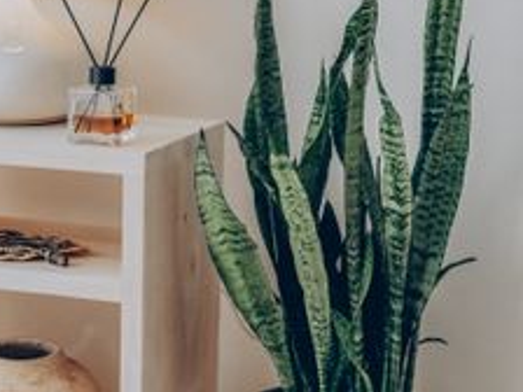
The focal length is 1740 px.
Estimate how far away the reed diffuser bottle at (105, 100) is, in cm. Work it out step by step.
Edges: (101, 66), (101, 143)
Actual span ≈ 11.0 cm
Apparent span = 143 - 66 = 77 px
Depth = focal length * actual span / apparent span = 1740 * 11.0 / 77 = 248.6 cm
